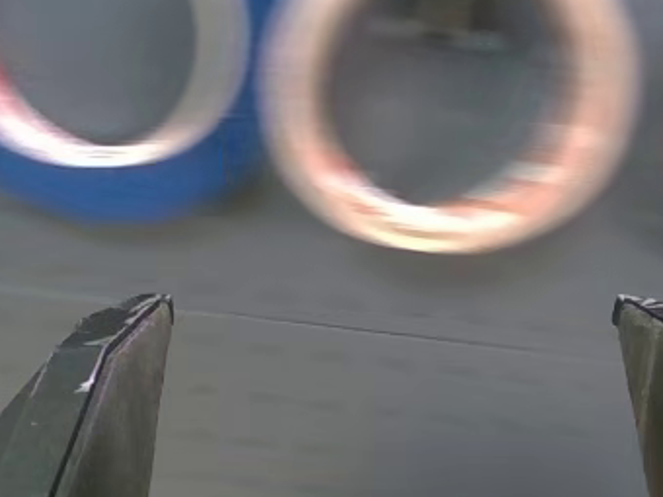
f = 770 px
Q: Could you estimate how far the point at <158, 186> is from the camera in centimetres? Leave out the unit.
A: 24.1
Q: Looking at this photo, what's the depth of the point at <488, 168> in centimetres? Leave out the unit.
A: 25.2
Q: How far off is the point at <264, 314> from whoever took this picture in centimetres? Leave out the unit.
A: 27.9
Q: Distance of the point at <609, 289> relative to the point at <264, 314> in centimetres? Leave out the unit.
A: 12.4
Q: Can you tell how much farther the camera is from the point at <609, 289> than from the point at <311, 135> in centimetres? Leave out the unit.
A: 6.1
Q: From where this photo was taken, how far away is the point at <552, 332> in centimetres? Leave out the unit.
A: 28.4
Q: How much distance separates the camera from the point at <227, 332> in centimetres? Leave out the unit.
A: 28.3
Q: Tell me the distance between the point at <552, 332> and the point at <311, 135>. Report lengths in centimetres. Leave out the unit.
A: 12.8
